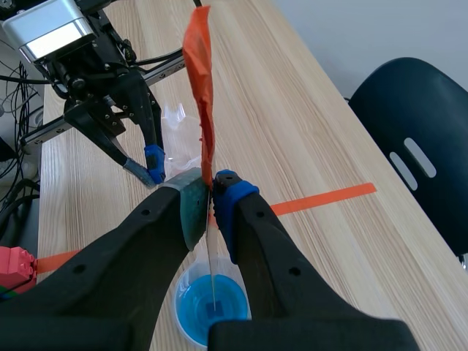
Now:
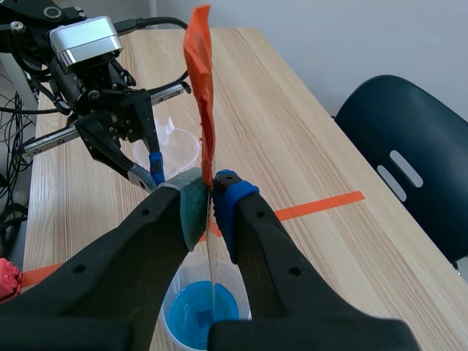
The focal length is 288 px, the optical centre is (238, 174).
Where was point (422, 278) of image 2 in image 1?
[428, 274]
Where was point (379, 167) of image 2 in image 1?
[391, 153]
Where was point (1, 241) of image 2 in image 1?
[14, 218]
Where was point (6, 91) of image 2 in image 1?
[9, 59]
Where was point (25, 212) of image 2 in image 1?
[36, 190]
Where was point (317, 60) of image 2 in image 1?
[333, 34]
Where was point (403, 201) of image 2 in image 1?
[414, 190]
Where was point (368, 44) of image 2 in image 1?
[389, 19]
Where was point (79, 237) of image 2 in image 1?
[90, 224]
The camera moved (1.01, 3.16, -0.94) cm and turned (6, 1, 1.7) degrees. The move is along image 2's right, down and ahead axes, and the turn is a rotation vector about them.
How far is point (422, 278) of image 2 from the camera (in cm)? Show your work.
Same point in image 1: (428, 274)
Lens distortion: small
Corrected for the turn = (428, 274) rotated by (-6, -1, -1.7) degrees = (432, 302)
Parallax in y = 302 - 278 = 24 px
Pixels from centre = 302 - 174 = 128 px
Depth = (focal length * move down - pixels from centre * move ahead) / parallax = (288 * 3.16 - 128 * (-0.94)) / 24 = (910.08 - (-120.32)) / 24 = 1030.4 / 24 = 42.9 cm
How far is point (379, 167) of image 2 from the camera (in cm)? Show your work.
Same point in image 1: (391, 153)
Lens distortion: small
Corrected for the turn = (391, 153) rotated by (-6, -1, -1.7) degrees = (384, 179)
Parallax in y = 179 - 167 = 12 px
Pixels from centre = 179 - 174 = 5 px
Depth = (focal length * move down - pixels from centre * move ahead) / parallax = (288 * 3.16 - 5 * (-0.94)) / 12 = (910.08 - (-4.7)) / 12 = 914.78 / 12 = 76.2 cm
